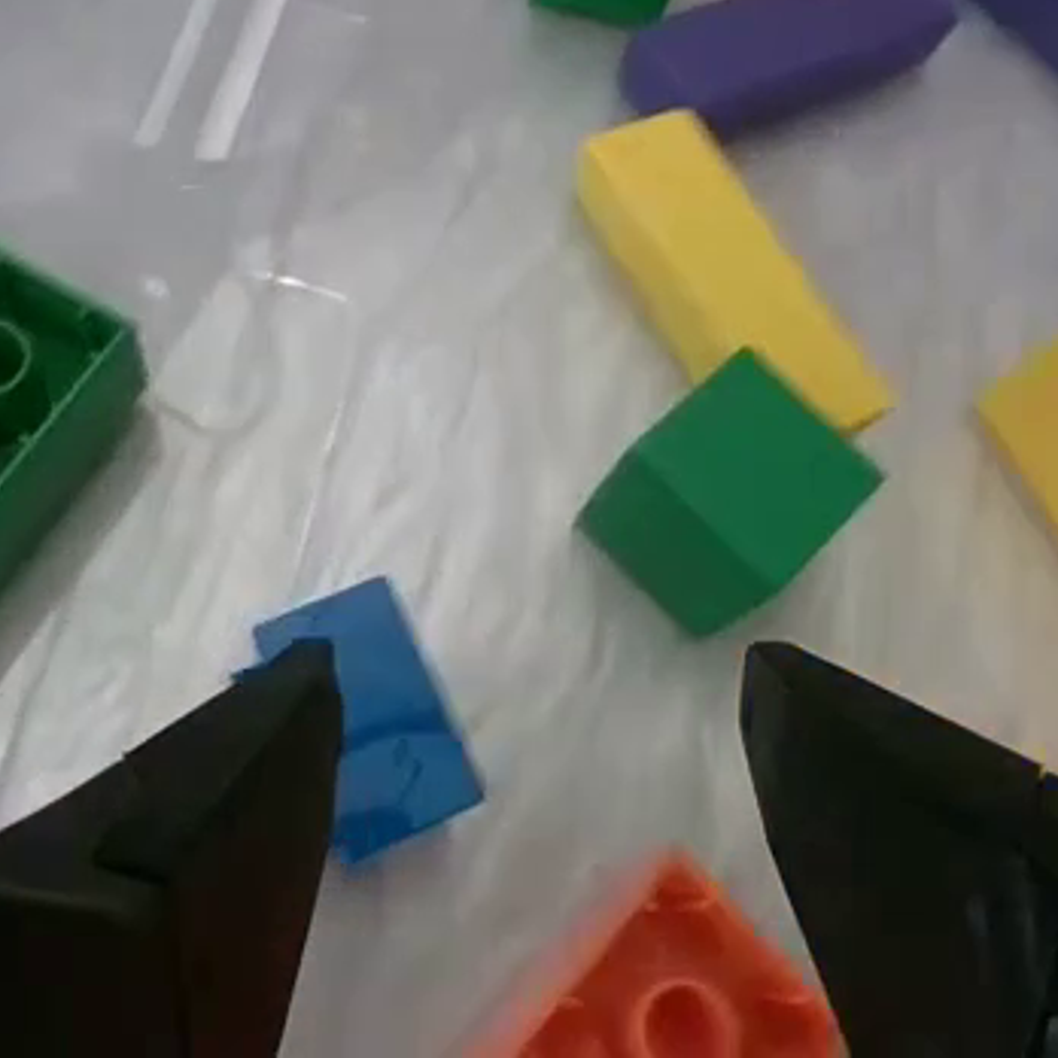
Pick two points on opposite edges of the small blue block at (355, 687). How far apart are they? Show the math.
Actual size ≈ 3.1 cm
Edge pixels: (320, 600), (414, 834)
Size in the image = √((414 - 320)² + (834 - 600)²) = 252 px
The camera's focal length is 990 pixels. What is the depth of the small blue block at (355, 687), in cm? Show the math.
Distance from the camera = focal length × actual size / size in the image = 990 × 3.1 / 252 = 12.2 cm
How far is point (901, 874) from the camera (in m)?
0.074
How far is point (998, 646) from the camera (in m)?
0.178
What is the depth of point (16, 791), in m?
0.145
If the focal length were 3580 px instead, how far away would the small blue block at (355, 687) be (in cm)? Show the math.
Distance from the camera = focal length × actual size / size in the image = 3580 × 3.1 / 252 = 44.0 cm
